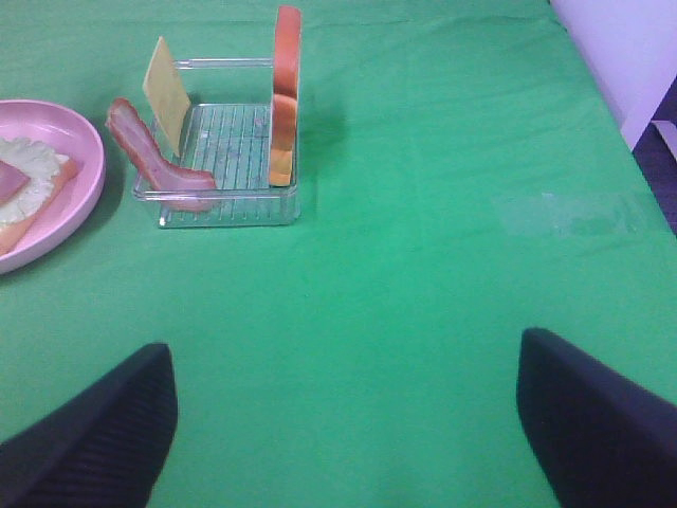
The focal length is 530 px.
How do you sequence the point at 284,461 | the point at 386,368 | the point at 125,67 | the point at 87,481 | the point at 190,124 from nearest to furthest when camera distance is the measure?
1. the point at 87,481
2. the point at 284,461
3. the point at 386,368
4. the point at 190,124
5. the point at 125,67

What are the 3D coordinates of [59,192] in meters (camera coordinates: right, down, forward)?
(-0.243, -0.038, 0.464)

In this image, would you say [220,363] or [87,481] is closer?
[87,481]

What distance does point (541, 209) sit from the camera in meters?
0.469

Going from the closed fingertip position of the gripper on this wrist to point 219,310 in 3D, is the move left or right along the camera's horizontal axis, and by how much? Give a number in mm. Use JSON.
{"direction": "left", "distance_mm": 90}

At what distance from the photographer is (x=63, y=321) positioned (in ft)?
1.286

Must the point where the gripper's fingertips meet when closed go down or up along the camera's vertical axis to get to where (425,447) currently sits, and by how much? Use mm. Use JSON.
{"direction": "down", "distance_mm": 103}

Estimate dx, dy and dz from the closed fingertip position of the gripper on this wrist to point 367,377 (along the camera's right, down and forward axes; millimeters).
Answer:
(20, 67, 247)

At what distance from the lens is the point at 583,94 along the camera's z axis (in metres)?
0.574

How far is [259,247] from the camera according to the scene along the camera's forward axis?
0.438 metres

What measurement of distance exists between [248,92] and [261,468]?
384 mm

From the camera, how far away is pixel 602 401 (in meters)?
0.087

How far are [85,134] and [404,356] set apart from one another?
35.5cm

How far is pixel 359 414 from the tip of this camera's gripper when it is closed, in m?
0.246

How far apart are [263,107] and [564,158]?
30.3cm

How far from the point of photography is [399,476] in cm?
32.7

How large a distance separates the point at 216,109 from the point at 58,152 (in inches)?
6.03

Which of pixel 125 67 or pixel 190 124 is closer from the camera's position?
pixel 190 124

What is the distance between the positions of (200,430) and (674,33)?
56.1cm

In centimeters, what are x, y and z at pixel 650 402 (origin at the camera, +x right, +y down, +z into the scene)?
(5.0, 2.7, 8.6)

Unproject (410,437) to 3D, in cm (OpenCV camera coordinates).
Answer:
(4.6, 13.0, 34.2)

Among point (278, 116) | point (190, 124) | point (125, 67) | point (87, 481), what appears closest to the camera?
point (87, 481)

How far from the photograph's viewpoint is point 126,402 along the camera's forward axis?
9.4 centimetres

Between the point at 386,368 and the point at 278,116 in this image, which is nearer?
the point at 386,368

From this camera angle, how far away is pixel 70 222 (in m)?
0.425

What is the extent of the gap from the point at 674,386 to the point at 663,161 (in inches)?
14.28

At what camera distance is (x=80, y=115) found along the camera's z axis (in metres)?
0.503
